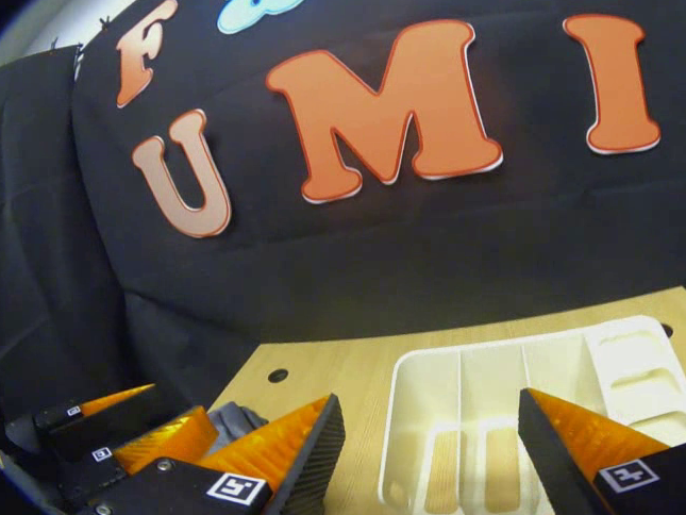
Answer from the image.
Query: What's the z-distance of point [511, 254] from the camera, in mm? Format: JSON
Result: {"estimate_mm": 592}
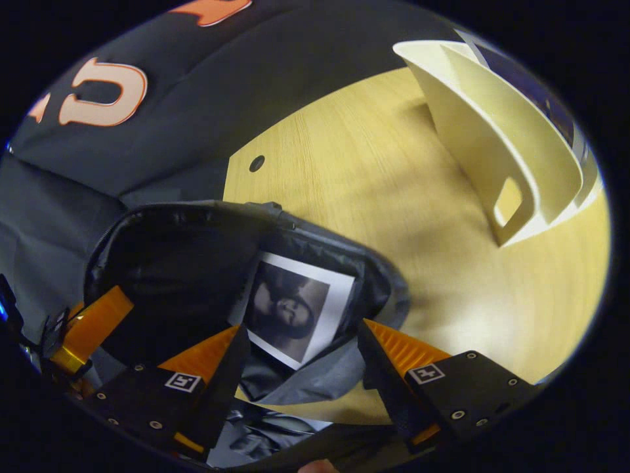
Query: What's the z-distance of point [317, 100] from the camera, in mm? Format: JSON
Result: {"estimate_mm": 460}
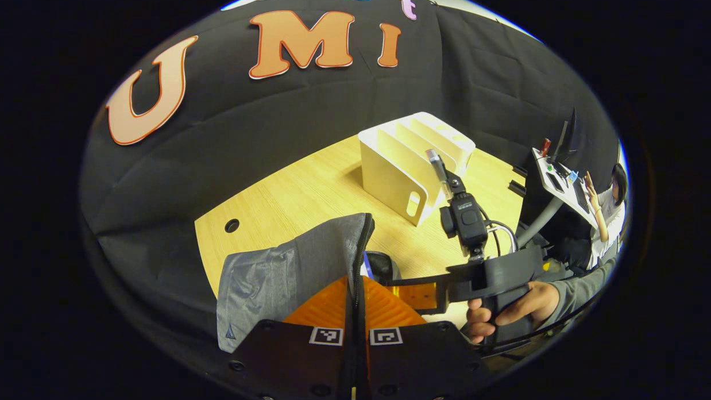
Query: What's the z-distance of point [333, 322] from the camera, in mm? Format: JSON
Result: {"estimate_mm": 73}
